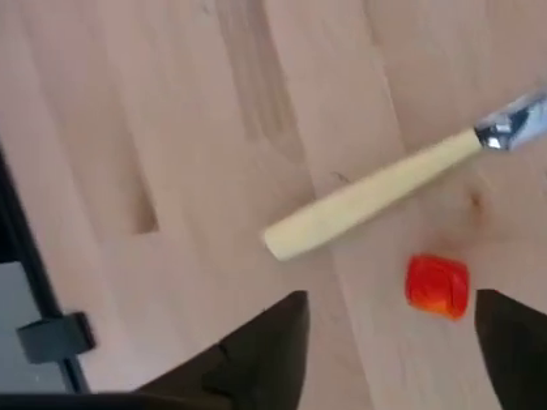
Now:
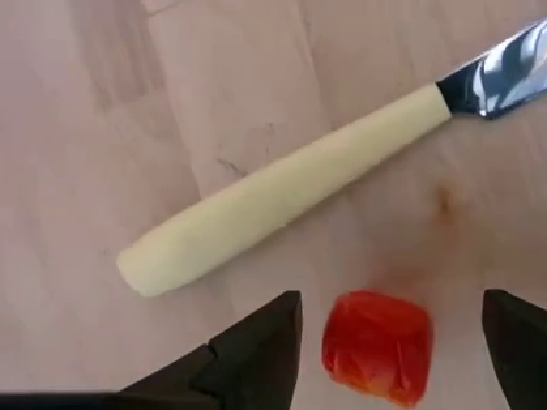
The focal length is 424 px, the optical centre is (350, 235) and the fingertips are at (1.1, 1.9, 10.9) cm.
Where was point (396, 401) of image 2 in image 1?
[449, 315]
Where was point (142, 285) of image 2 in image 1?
[280, 253]
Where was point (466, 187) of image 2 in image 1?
[490, 190]
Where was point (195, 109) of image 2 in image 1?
[315, 139]
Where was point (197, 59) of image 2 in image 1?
[319, 108]
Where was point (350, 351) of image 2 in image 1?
[423, 287]
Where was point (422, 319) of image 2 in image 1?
[465, 268]
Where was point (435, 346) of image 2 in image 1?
[470, 288]
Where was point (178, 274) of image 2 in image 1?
[305, 245]
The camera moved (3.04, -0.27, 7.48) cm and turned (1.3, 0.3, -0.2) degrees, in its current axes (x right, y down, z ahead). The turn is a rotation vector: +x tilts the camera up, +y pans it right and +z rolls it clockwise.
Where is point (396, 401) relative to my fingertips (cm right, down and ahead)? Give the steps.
Same point in image 1: (449, 315)
Lens distortion: small
Corrected for the turn = (449, 315) rotated by (-1.3, -0.3, 0.2) degrees = (447, 325)
Parallax in y = 325 - 401 = -76 px
Pixels from centre = 325 - 235 = 90 px
Depth = (focal length · move down - pixels from centre · move ahead) / parallax = (424 · (-0.27) - 90 · 7.48) / (-76) = (-114.48 - 673.2) / (-76) = -787.68 / (-76) = 10.4 cm
Right of the camera = (x - centre x) · depth / focal length = (396 - 350) · 10.4 / 424 = 1.1 cm
Down from the camera = (y - centre y) · depth / focal length = (401 - 235) · 10.4 / 424 = 4.1 cm
From the fingertips = (right, down, depth) - fingertips = (1.1, 4.1, 10.4) - (1.1, 1.9, 10.9) = (0.0, 2.2, -0.5) cm
Between the fingers? no
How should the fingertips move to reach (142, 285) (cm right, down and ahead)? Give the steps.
Same point in image 1: (280, 253)
Lens distortion: small
Corrected for the turn = (280, 253) rotated by (-1.3, -0.3, 0.2) degrees = (278, 262)
Parallax in x = 278 - 142 = 136 px
Pixels from centre = 278 - 350 = -72 px
Depth = (focal length · move right - pixels from centre · move ahead) / parallax = (424 · 3.04 - (-72) · 7.48) / 136 = (1288.96 - (-538.56)) / 136 = 1827.52 / 136 = 13.4 cm
Right of the camera = (x - centre x) · depth / focal length = (142 - 350) · 13.4 / 424 = -6.6 cm
Down from the camera = (y - centre y) · depth / focal length = (285 - 235) · 13.4 / 424 = 1.6 cm
From the fingertips = (right, down, depth) - fingertips = (-6.6, 1.6, 13.4) - (1.1, 1.9, 10.9) = (-7.7, -0.3, 2.5) cm
Between the fingers? no
